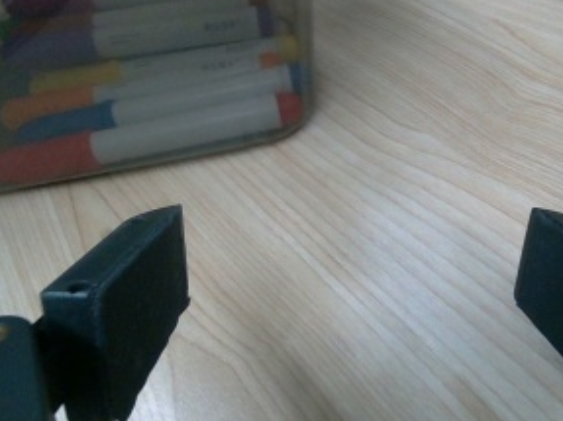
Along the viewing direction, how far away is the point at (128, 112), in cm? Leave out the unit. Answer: 19.4
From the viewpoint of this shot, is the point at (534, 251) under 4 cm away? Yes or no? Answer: no
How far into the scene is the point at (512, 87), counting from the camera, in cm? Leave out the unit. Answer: 19.1
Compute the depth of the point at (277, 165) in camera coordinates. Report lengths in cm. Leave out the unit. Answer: 18.5
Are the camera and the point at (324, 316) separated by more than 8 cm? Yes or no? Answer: yes
